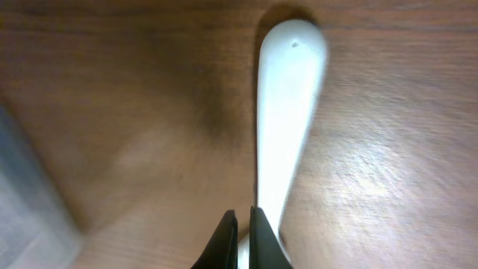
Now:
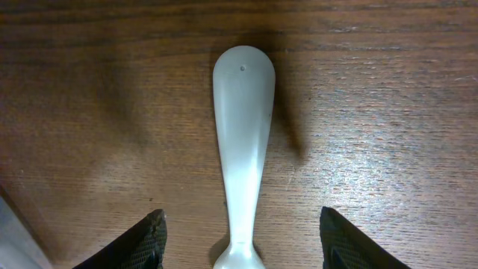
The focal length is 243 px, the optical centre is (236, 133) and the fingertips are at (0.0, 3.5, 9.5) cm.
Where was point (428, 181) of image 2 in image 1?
out of view
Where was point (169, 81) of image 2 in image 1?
[212, 57]
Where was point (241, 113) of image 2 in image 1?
[288, 92]
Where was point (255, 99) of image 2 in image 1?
[304, 79]
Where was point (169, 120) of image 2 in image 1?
[207, 99]
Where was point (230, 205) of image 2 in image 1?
[260, 187]
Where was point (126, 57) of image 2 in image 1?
[170, 29]
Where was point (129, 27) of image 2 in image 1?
out of view
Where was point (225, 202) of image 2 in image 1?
[255, 183]
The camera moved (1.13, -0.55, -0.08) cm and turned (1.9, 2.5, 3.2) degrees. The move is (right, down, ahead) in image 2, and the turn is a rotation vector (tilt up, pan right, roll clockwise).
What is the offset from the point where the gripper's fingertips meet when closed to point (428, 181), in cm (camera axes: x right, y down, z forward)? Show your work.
Same point in image 1: out of view, so can't triangulate
Depth ~ 10.6 cm
Right of the camera = (x - centre x) * depth / focal length = (428 - 236) * 10.6 / 243 = 8.4 cm
Down from the camera = (y - centre y) * depth / focal length = (181 - 133) * 10.6 / 243 = 2.1 cm
Offset = (right, down, depth) - fingertips = (8.4, 2.1, 10.6) - (0.0, 3.5, 9.5) = (8.4, -1.4, 1.1) cm
Would closing now pinch that exact spot? no
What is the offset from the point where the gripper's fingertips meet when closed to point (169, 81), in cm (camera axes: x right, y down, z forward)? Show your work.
Same point in image 1: (212, 57)
Lens distortion: small
Corrected for the turn = (212, 57) rotated by (-1.9, -2.5, -3.2) degrees = (198, 67)
Parallax in x = 198 - 169 = 29 px
Pixels from centre = 198 - 236 = -38 px
Depth = (focal length * move right - pixels from centre * move ahead) / parallax = (243 * 1.13 - (-38) * (-0.08)) / 29 = (274.59 - 3.04) / 29 = 271.55 / 29 = 9.4 cm
Right of the camera = (x - centre x) * depth / focal length = (169 - 236) * 9.4 / 243 = -2.6 cm
Down from the camera = (y - centre y) * depth / focal length = (81 - 133) * 9.4 / 243 = -2.0 cm
Offset = (right, down, depth) - fingertips = (-2.6, -2.0, 9.4) - (0.0, 3.5, 9.5) = (-2.6, -5.5, -0.1) cm
Would closing now pinch that exact spot? no
